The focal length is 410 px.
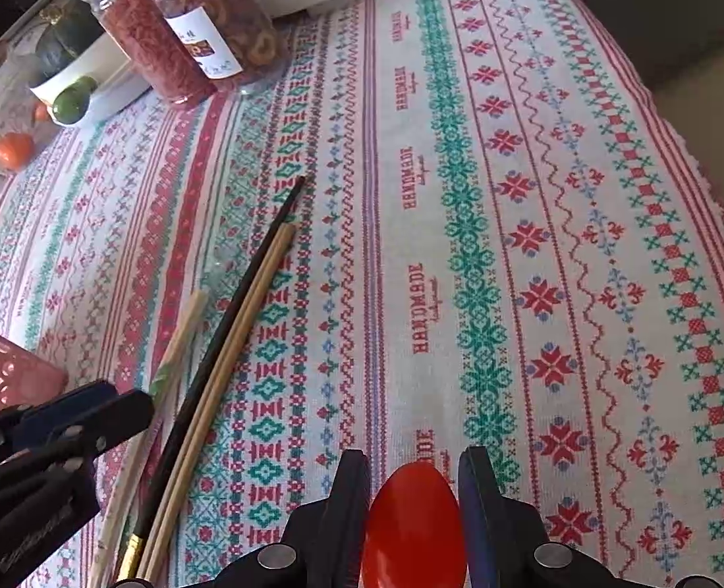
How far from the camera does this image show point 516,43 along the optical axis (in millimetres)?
254

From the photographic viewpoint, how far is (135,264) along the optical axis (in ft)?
0.93

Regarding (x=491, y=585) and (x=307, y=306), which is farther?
(x=307, y=306)

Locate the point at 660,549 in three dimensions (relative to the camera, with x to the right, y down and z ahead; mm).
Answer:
(95, 82, 118)

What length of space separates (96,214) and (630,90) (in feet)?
1.19

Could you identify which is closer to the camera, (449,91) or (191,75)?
(449,91)

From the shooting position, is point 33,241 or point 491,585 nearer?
point 491,585

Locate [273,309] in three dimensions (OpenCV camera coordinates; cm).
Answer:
(-4.1, 0.7, 22.5)

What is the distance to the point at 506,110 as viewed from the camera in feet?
0.76

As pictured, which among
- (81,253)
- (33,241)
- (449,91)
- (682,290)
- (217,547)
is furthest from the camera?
(33,241)

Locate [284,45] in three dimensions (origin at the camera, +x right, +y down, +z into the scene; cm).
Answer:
(-5.9, -17.9, 31.4)

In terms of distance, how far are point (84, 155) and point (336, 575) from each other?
0.44 metres

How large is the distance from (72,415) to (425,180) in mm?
196

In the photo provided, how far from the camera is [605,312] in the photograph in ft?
0.54

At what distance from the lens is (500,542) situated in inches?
2.86

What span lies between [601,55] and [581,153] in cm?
8.5

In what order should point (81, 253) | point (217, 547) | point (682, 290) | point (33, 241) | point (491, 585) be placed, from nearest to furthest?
point (491, 585), point (682, 290), point (217, 547), point (81, 253), point (33, 241)

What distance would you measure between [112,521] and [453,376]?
181 mm

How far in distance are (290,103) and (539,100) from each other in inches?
6.17

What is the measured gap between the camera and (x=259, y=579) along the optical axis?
6.6cm

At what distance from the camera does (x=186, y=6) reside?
0.816 ft

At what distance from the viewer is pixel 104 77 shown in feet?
1.11

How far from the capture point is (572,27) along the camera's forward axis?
0.25 metres
